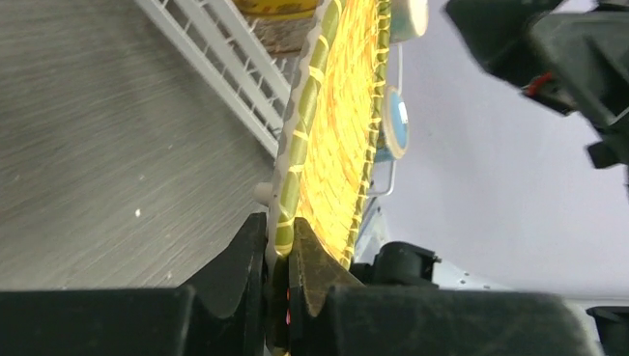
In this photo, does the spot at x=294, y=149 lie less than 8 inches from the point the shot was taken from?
Yes.
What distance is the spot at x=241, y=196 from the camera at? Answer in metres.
0.451 metres.
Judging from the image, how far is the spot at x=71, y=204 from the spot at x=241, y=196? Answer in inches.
7.8 inches.
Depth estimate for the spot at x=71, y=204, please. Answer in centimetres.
27.3 centimetres.
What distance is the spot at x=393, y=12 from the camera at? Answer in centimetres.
47.6 centimetres.
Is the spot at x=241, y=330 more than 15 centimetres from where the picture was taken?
No.
